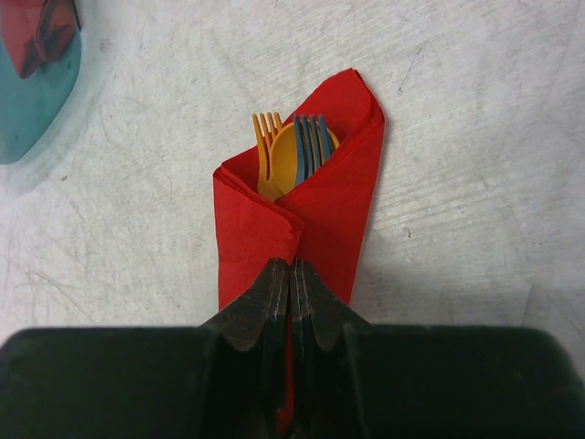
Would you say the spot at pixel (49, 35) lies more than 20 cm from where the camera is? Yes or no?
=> Yes
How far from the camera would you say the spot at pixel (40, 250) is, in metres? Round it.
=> 0.37 m
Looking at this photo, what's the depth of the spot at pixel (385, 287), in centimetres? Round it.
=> 17 cm
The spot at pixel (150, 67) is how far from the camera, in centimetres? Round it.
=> 28 cm
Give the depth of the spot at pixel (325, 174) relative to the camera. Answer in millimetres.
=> 173 mm
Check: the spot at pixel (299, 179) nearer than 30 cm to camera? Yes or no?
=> Yes
